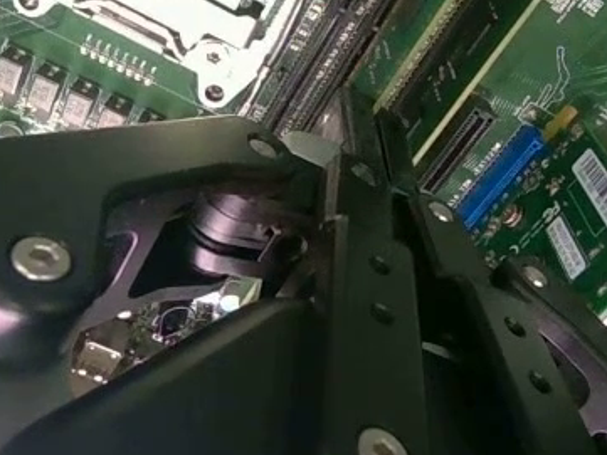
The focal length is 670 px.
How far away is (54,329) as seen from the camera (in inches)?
2.81

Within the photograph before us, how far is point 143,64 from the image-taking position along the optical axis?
0.187 meters

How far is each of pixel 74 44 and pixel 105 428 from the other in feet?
0.480

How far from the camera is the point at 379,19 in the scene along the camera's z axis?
0.174 meters

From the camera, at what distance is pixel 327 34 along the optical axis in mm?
178

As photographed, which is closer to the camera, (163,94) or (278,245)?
(278,245)

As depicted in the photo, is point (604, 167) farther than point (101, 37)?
No

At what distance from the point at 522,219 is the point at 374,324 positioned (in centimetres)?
10.9

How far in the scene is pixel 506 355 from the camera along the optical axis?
0.091 m

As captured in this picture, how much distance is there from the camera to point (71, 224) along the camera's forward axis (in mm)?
80

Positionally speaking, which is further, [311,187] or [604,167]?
[604,167]

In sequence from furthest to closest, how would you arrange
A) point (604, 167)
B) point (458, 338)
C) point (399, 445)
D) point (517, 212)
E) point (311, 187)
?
point (517, 212) → point (604, 167) → point (311, 187) → point (458, 338) → point (399, 445)

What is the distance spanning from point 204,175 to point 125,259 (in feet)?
0.057

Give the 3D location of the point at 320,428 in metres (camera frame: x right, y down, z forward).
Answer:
(0.002, 0.020, 0.067)

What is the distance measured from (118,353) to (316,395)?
0.179m

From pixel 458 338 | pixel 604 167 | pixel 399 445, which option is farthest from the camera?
pixel 604 167

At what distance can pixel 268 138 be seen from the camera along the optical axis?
0.122 m

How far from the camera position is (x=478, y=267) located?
0.120 metres

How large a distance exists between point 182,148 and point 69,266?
0.035 metres

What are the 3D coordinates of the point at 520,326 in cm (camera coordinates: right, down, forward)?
(3.2, 1.5, 10.0)

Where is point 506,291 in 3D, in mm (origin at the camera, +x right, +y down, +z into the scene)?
(36, 11, 120)

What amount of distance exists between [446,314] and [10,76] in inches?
5.54

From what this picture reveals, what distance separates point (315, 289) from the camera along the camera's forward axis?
9.5cm
